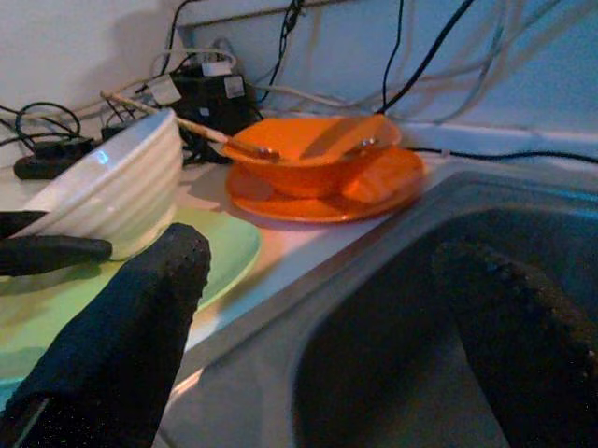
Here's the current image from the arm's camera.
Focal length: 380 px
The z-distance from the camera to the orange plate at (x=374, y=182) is 394 mm.
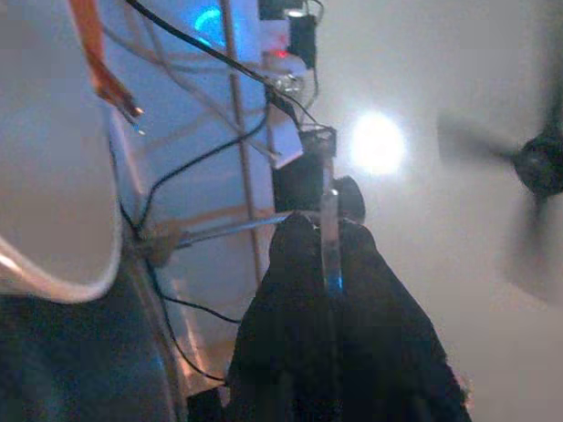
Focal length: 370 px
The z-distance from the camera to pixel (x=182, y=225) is 614 mm.
